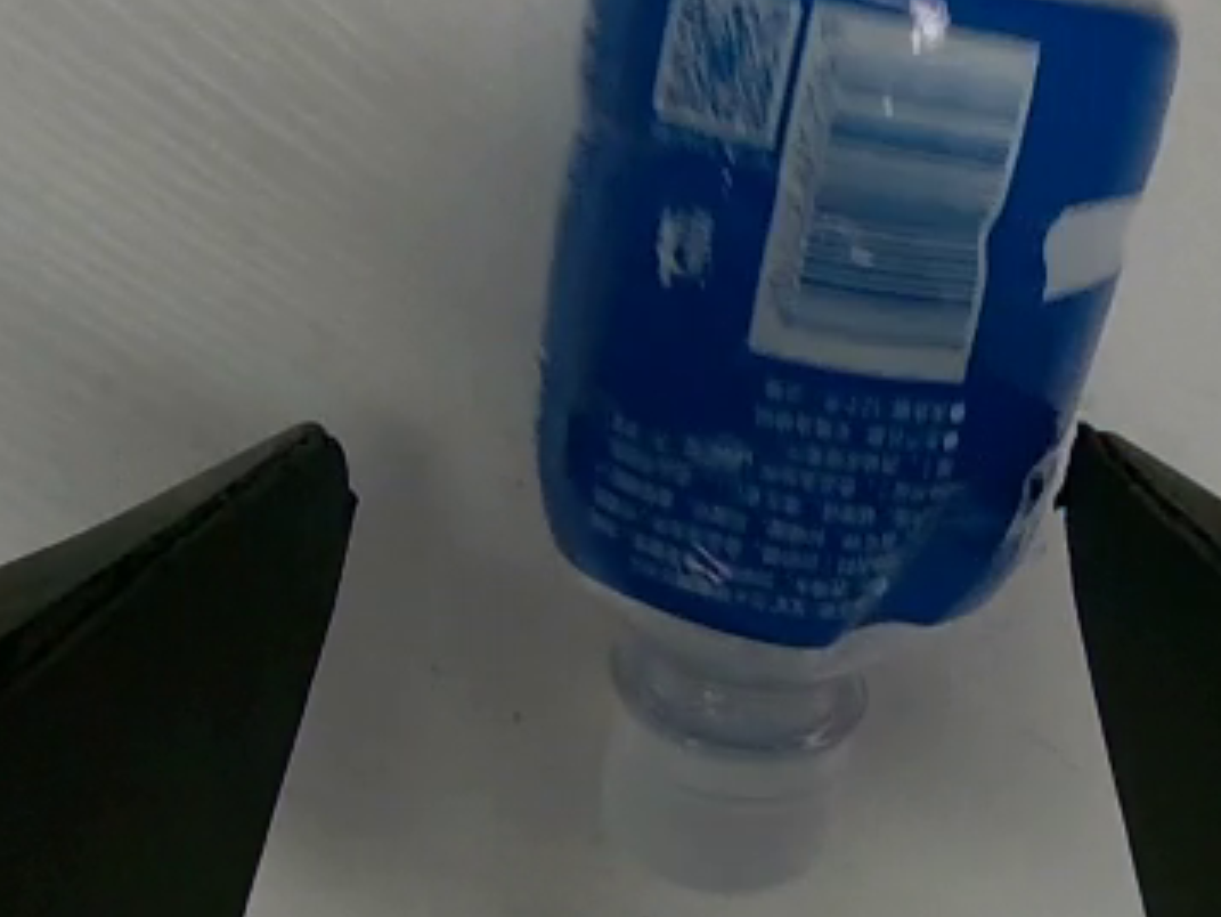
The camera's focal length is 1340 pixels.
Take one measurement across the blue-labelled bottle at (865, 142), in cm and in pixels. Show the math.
Physical size ≈ 5.7 cm
Edge pixels: (586, 75), (1131, 207)
Apparent size = √((1131 − 586)² + (207 − 75)²) = 561 px
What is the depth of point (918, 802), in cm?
20.9
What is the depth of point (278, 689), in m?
0.13
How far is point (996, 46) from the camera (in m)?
0.12
